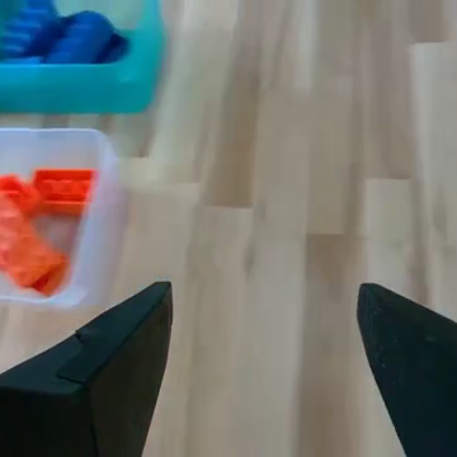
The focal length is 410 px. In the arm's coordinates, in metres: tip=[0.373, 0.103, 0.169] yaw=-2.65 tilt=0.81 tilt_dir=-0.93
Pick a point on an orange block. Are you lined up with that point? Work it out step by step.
Orange block: pixel (61, 184)
Spot straight below the gripper: (294, 378)
Offset right in the image ≈ -0.173 m
Offset up in the image ≈ 0.144 m
Image right, in the arm's axes = (cos(yaw), sin(yaw)) = (cos(-2.65), sin(-2.65)) = (-0.882, -0.472)
Image up, in the arm's axes = (-sin(yaw), cos(yaw)) = (0.472, -0.882)
Move = offset right × image right + offset up × image up = -0.173 × (-0.882, -0.472) + 0.144 × (0.472, -0.882) = (0.221, -0.045) m
Goal = tip + move = (0.373, 0.103) + (0.221, -0.045) = (0.594, 0.058) m
Length of the move = √(0.221² + (-0.045)²) = 0.226 m
Lined up (within 0.02 m)? 0.226 ≥ 0.02, so no
